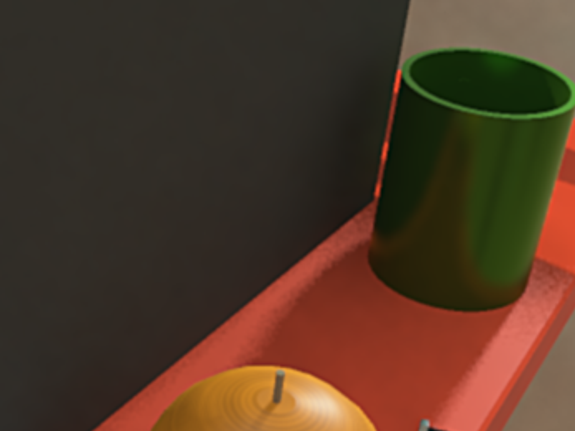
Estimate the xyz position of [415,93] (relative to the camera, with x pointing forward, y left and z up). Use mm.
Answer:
(480, -51, 49)

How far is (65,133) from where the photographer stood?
1.098 ft

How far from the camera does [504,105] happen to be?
533mm

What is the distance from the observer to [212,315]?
468mm

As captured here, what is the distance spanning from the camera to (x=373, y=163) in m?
0.570

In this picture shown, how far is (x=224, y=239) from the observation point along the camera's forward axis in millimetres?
453

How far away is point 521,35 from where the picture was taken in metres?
0.854

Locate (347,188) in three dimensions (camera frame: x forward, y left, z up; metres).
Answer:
(0.550, -0.028, 0.013)

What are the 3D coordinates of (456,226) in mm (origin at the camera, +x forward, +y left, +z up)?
(490, -69, -5)

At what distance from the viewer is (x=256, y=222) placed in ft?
1.555

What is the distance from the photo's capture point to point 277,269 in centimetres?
51.1

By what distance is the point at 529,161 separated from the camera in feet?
1.567
